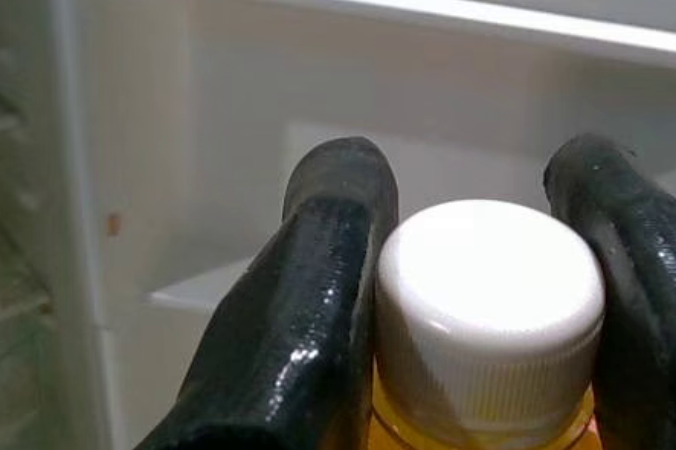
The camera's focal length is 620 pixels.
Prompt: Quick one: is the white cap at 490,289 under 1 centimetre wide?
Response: Nope

